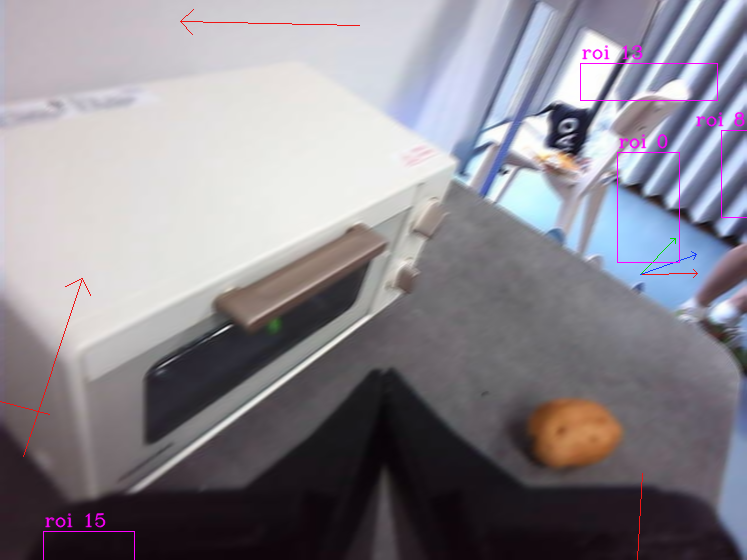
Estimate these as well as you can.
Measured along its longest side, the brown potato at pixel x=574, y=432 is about 9 cm.
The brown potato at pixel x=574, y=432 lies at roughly 49 cm from the camera.
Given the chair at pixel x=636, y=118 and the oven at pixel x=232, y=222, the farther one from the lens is the chair.
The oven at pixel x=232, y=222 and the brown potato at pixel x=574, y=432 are 36 cm apart.
